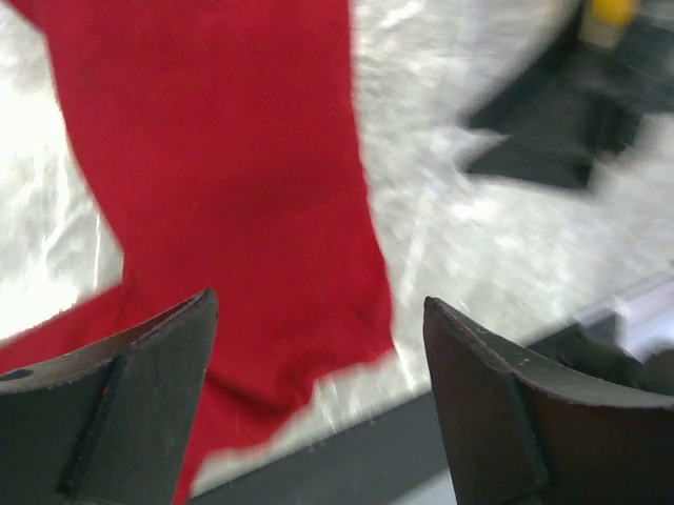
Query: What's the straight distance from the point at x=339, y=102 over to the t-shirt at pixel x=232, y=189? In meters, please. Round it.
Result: around 0.11 m
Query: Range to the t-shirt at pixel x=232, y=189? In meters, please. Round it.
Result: around 0.28 m
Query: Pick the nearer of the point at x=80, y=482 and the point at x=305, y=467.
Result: the point at x=80, y=482
